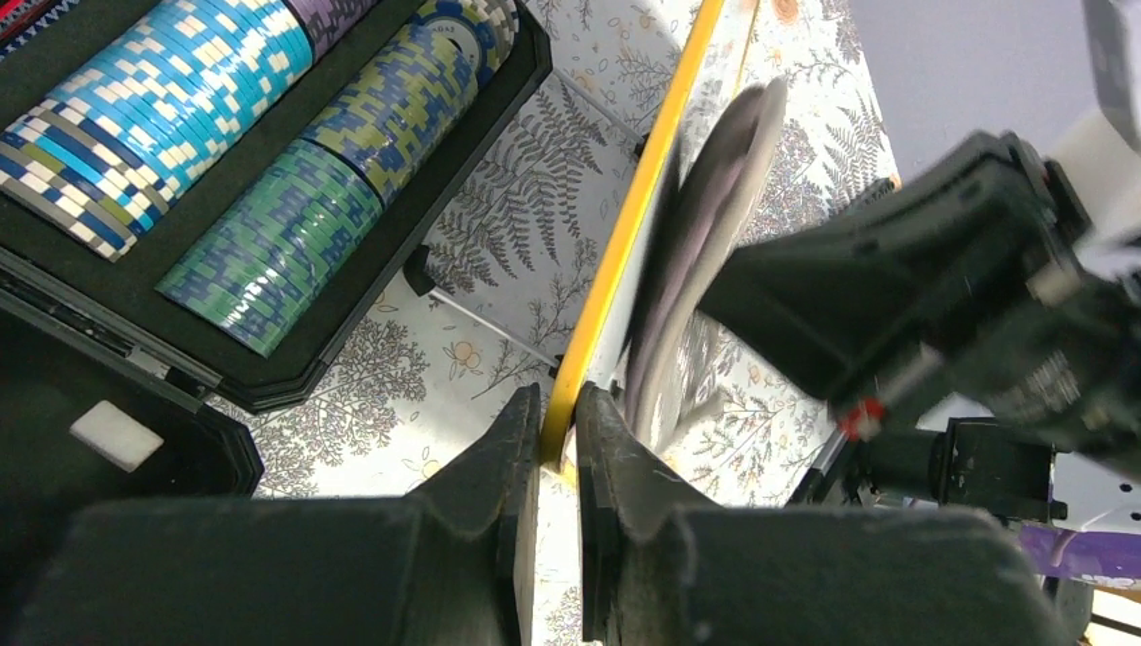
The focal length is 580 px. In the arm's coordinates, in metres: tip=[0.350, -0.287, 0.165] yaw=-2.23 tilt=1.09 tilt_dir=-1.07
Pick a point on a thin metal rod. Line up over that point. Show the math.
Thin metal rod: pixel (437, 292)
Going straight down, the gripper lands at: (369, 388)
Gap right in the picture ~ 0.032 m
Gap up in the picture ~ 0.048 m
Picture right, in the arm's axes = (cos(yaw), sin(yaw)) = (cos(-2.23), sin(-2.23)) = (-0.612, -0.790)
Picture up, in the arm's axes = (-sin(yaw), cos(yaw)) = (0.790, -0.612)
Move = gap right * picture right + gap up * picture up = 0.032 * (-0.612, -0.790) + 0.048 * (0.790, -0.612) = (0.018, -0.055) m
Goal = tip + move = (0.350, -0.287) + (0.018, -0.055) = (0.368, -0.342) m
Length of the move = sqrt(0.018**2 + (-0.055)**2) = 0.058 m
Lined up to begin with (within 0.02 m)? 0.058 >= 0.02, so no
